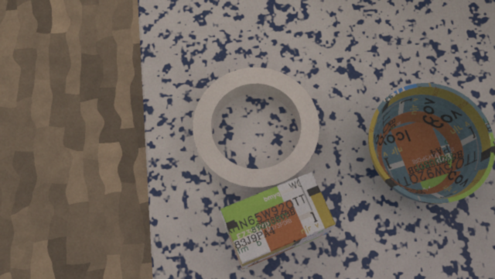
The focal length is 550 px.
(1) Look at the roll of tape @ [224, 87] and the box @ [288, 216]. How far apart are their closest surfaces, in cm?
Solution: 0.7 centimeters
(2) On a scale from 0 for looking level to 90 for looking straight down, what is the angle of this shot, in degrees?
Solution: 72°
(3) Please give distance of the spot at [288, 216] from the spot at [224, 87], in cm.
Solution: 13.0 centimeters
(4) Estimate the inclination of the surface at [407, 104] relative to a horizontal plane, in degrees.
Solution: 66°
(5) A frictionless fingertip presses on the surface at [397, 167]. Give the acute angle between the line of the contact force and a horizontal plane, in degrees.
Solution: 90°
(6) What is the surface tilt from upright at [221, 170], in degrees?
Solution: 89°
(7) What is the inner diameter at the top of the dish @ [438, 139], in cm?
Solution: 9.4 centimeters
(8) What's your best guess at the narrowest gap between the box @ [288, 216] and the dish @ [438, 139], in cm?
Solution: 5.1 centimeters
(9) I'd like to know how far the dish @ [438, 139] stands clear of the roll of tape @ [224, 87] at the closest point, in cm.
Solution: 4.1 centimeters
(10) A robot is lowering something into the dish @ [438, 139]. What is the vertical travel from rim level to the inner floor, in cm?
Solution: 4.0 centimeters
